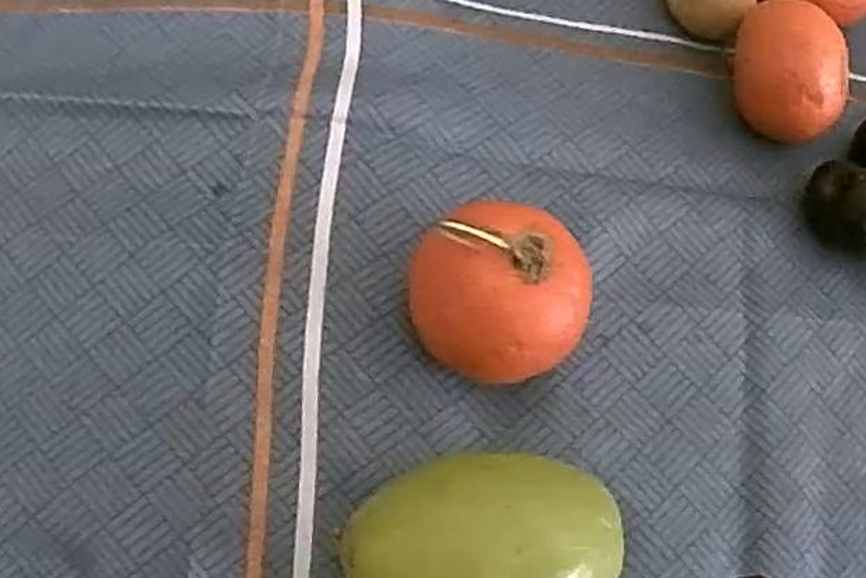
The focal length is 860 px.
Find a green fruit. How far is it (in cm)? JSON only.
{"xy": [481, 555], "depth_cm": 13.9}
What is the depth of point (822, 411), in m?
0.18
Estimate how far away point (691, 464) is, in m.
0.17
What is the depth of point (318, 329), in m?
0.18
